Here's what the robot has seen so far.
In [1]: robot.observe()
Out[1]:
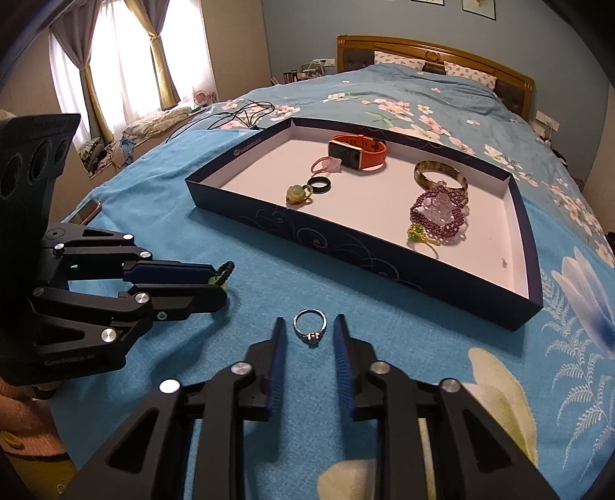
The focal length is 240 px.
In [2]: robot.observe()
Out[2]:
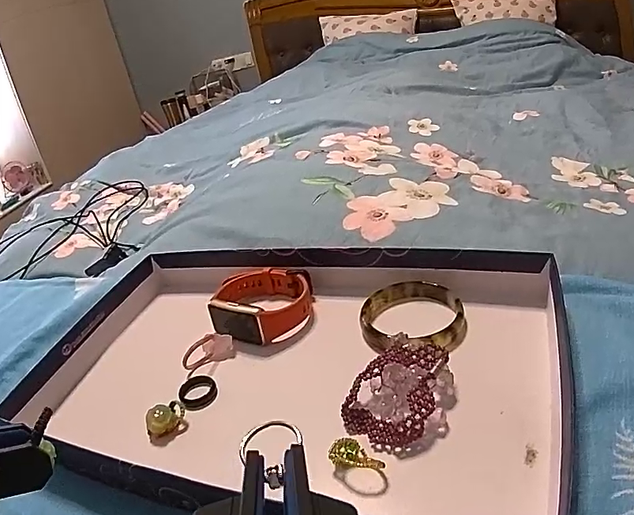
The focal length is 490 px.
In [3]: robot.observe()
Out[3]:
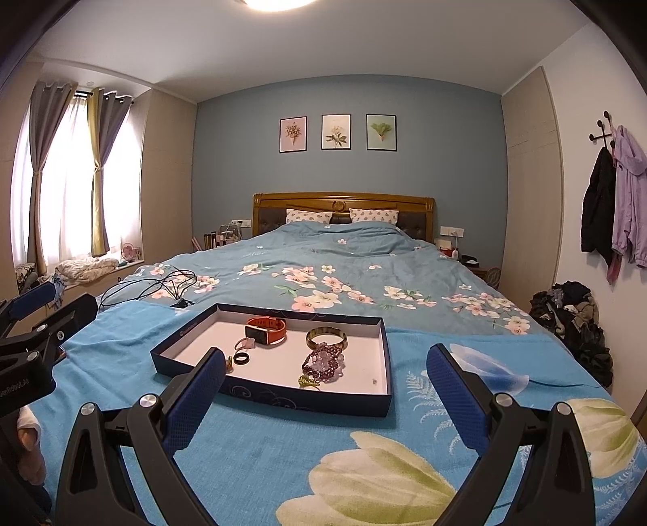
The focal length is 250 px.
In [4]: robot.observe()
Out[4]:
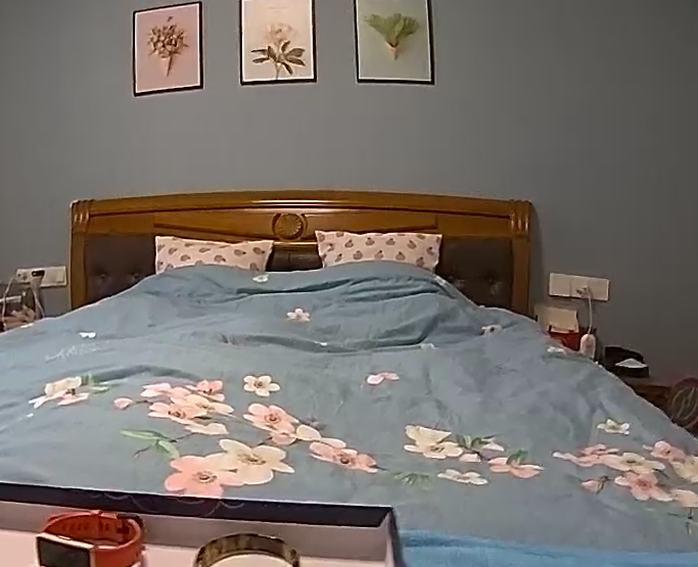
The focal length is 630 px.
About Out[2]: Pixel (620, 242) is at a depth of 470 mm.
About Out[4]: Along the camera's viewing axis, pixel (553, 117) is 2379 mm out.
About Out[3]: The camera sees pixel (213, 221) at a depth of 2705 mm.
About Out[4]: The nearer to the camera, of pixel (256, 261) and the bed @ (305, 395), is the bed @ (305, 395).
